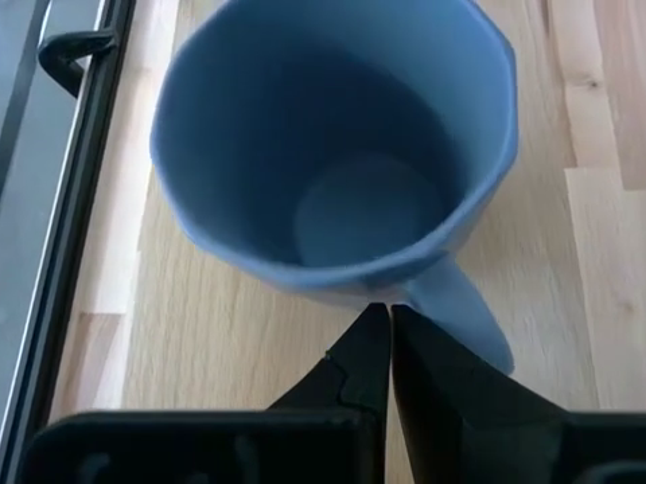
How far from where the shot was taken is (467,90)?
12.6cm

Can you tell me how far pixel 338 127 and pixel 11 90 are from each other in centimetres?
202.3

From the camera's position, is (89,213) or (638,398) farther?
(89,213)

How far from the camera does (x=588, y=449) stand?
3.4cm

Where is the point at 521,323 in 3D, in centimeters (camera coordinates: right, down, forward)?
(14.3, 5.9, 30.4)

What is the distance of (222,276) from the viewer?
1.191 feet

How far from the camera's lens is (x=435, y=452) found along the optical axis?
67mm

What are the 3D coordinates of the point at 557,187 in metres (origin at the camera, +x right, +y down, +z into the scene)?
(0.182, -0.042, 0.326)

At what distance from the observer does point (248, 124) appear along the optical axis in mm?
145

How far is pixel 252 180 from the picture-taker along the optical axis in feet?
0.51

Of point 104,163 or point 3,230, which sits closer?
point 104,163

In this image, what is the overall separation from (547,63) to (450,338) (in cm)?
36.3

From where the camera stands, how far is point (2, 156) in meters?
1.63

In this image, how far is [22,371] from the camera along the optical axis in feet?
1.16

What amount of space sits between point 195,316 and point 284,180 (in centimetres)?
22.0

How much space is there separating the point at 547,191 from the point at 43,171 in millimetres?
1696

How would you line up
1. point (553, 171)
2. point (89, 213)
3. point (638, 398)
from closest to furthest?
point (638, 398), point (553, 171), point (89, 213)
